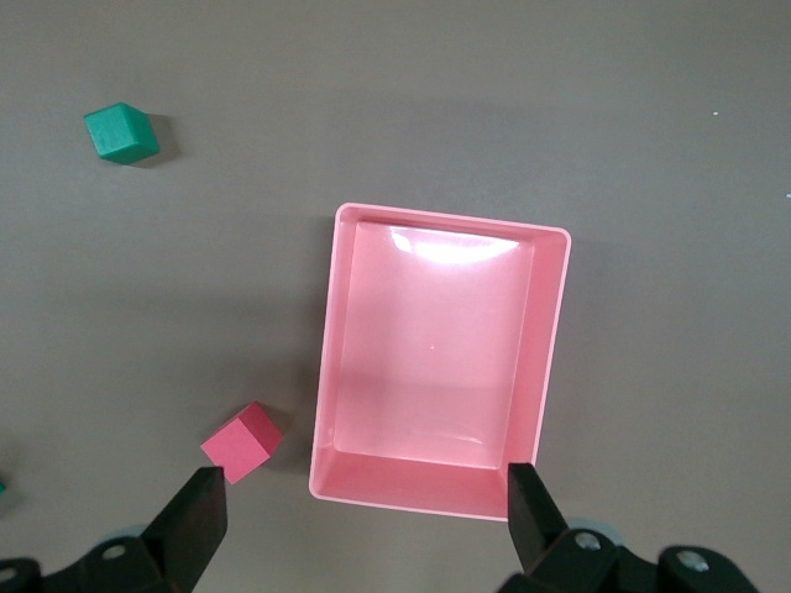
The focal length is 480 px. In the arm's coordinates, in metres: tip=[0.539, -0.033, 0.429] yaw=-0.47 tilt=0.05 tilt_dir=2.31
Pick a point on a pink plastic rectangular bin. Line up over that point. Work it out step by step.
Pink plastic rectangular bin: pixel (443, 302)
Spot straight below the gripper: (401, 312)
Error right in the image ≈ 0.051 m
Error up in the image ≈ 0.012 m
Image right, in the arm's axes = (cos(yaw), sin(yaw)) = (cos(-0.47), sin(-0.47)) = (0.892, -0.453)
Image up, in the arm's axes = (-sin(yaw), cos(yaw)) = (0.453, 0.892)
Move = error right × image right + error up × image up = 0.051 × (0.892, -0.453) + 0.012 × (0.453, 0.892) = (0.051, -0.012) m
Goal = tip + move = (0.539, -0.033) + (0.051, -0.012) = (0.590, -0.045) m
Distance to move = √(0.051² + (-0.012)²) = 0.052 m
Lined up before the move (within 0.02 m)? 0.052 ≥ 0.02, so no
